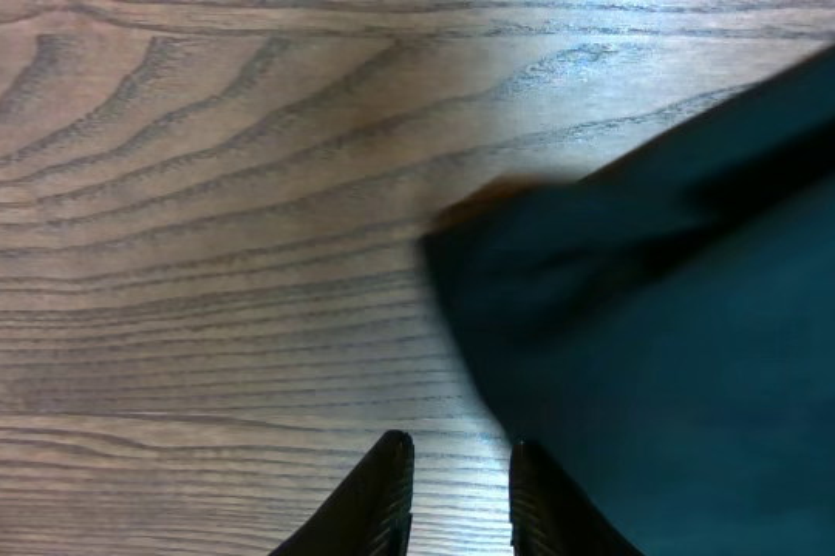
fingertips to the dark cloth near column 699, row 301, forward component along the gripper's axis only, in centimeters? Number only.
6.9

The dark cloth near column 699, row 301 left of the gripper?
No.

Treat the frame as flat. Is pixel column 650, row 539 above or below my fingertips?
Below.

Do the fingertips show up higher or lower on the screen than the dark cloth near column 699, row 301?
Lower.

